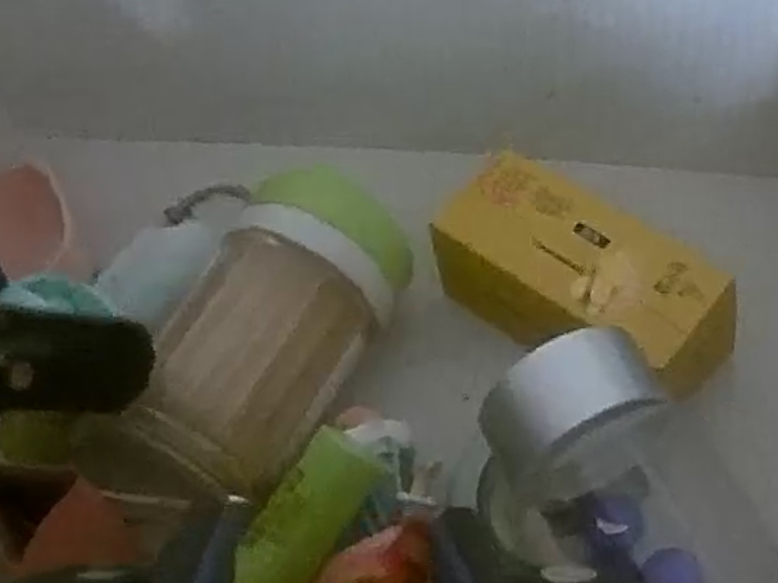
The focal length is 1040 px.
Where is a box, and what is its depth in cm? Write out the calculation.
Location: (532, 251)
Endpoints: (446, 204), (721, 361)
Size in pixels = sqrt((721 - 446)^2 + (361 - 204)^2) = 317 px
Real size ≈ 7.8 cm
Distance = focal length * real size / size in pixels = 1040 * 7.8 / 317 = 25.6 cm
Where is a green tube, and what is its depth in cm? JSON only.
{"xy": [315, 502], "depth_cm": 21.3}
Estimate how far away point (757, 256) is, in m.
0.266
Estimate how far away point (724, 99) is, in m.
0.262
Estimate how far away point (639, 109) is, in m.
0.274
